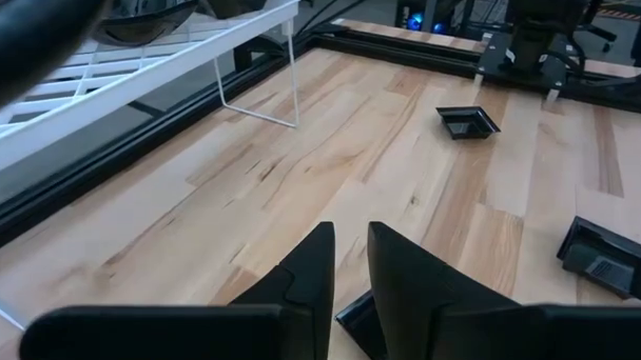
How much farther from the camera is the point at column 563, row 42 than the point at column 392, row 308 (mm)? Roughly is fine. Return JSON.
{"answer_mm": 435}
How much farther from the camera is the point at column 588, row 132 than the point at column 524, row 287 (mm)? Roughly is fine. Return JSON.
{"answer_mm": 167}
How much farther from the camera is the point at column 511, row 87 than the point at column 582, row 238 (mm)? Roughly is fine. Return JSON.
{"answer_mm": 236}
